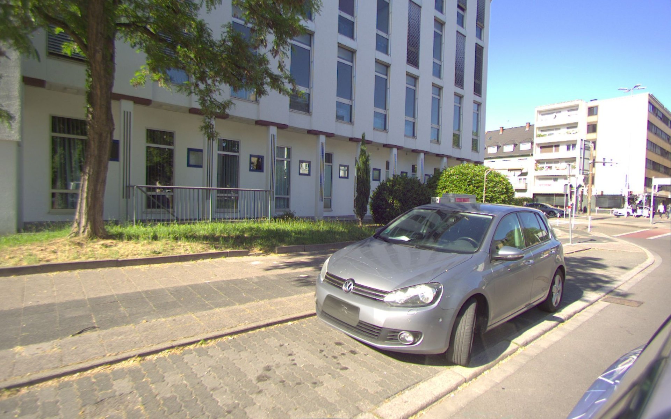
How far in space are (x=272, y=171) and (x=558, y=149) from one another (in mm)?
63166

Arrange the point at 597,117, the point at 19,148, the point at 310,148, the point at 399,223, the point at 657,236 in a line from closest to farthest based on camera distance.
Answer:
the point at 399,223, the point at 19,148, the point at 310,148, the point at 657,236, the point at 597,117

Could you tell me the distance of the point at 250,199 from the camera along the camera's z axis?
45.3 feet

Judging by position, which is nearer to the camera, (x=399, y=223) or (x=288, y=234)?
(x=399, y=223)

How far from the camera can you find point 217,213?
42.2 feet

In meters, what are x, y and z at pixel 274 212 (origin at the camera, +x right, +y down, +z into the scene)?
(-2.15, 0.25, 13.33)

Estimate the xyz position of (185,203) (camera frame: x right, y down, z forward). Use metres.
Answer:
(-5.12, -0.06, 12.19)

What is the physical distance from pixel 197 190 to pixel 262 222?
3.58 meters

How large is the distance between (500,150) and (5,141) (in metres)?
74.2

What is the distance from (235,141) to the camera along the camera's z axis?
13.5 metres

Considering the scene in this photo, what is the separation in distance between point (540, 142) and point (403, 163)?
54.9 meters

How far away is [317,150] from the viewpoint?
1459cm

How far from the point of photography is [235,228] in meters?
9.48

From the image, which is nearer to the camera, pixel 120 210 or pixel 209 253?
pixel 209 253

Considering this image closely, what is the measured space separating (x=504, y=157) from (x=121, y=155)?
70.7 metres

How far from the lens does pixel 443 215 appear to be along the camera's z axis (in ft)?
16.7

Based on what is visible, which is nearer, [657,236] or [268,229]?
[268,229]

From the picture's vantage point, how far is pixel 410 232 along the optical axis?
16.1 ft

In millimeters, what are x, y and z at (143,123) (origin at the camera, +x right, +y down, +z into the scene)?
(-6088, -2576, 11238)

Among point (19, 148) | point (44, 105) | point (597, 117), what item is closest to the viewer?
point (19, 148)

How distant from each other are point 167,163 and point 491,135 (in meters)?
75.1

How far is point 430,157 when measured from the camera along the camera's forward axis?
21.7 meters

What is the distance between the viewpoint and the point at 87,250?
6.15 metres
